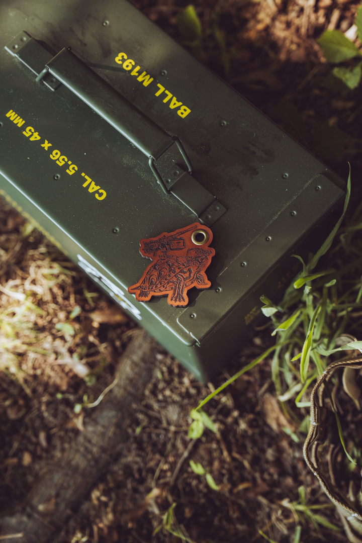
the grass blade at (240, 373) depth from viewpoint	40 centimeters
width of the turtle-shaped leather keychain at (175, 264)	6 centimeters
